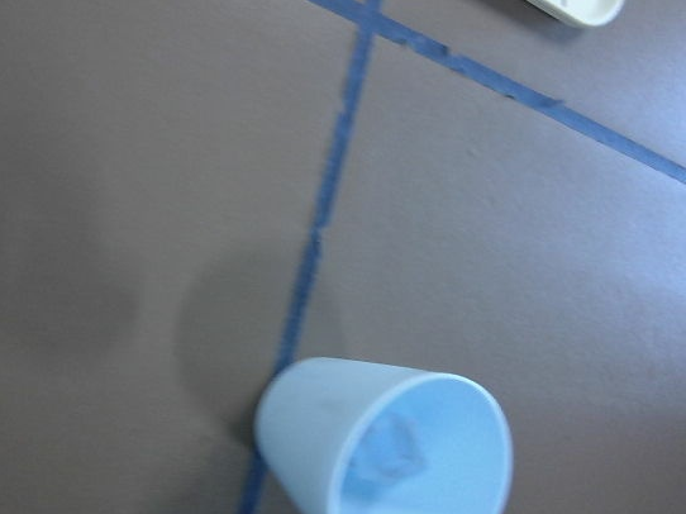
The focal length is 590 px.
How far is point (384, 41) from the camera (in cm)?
28.0
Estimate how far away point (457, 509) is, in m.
0.228
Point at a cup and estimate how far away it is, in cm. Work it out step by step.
Pixel: (391, 489)
Edge pixels: (258, 444), (510, 480)
Size in pixels = √((510 − 258)² + (480 − 444)²) = 255 px
True size ≈ 10.0 cm
Depth = focal length × true size ÷ size in pixels = 590 × 10.0 ÷ 255 = 23.1 cm
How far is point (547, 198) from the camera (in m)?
0.336
